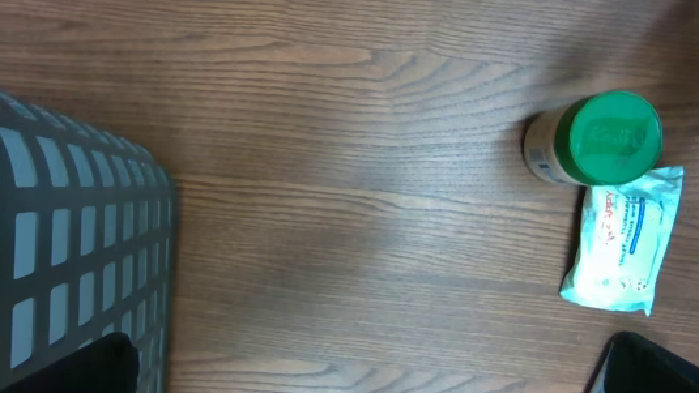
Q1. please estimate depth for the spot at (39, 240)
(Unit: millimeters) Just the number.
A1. 179

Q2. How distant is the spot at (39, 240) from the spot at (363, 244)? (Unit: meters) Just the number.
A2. 0.249

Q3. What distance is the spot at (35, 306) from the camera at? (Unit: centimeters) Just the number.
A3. 17.9

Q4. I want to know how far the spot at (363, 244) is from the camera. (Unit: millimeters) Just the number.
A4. 382

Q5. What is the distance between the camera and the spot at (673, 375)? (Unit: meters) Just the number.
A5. 0.072

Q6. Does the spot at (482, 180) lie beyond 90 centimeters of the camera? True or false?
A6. False

